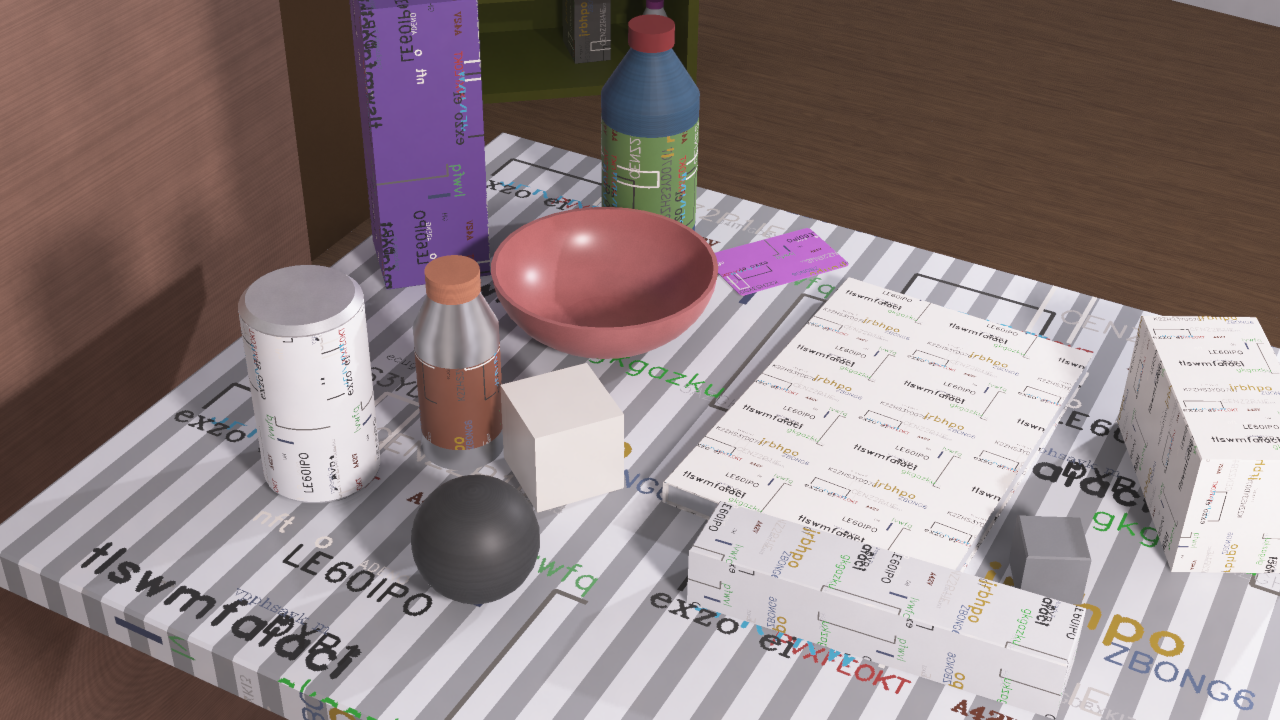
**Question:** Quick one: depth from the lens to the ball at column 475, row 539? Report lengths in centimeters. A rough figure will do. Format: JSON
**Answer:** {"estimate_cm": 84}

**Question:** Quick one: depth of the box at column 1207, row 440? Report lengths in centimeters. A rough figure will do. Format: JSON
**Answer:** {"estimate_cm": 87}

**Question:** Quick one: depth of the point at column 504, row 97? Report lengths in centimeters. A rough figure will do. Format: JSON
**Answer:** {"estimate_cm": 280}

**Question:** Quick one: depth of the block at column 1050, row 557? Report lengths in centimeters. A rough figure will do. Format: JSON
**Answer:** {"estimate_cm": 86}

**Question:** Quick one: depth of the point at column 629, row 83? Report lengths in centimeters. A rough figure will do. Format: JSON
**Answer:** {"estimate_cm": 108}

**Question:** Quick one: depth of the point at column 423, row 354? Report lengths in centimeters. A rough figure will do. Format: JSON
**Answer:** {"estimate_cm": 93}

